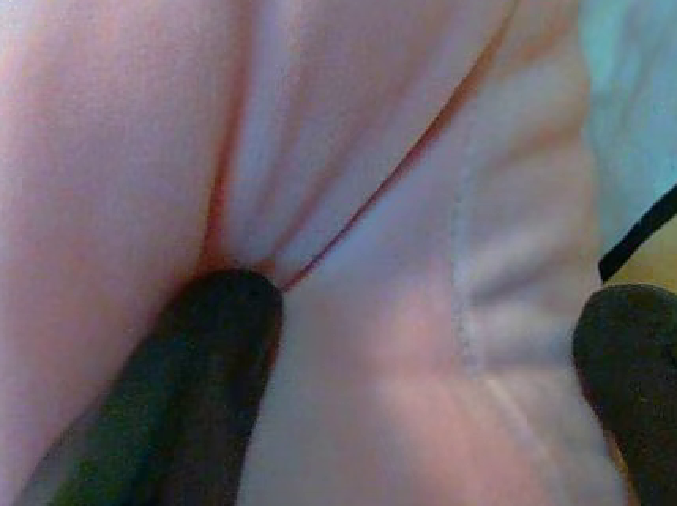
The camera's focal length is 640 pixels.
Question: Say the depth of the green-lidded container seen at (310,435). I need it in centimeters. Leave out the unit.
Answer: not in the image

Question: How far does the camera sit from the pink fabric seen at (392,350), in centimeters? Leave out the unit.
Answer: 10.2

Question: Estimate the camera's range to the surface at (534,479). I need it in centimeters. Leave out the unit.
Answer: 9.4

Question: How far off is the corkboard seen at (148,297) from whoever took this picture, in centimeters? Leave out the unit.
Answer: corkboard not found

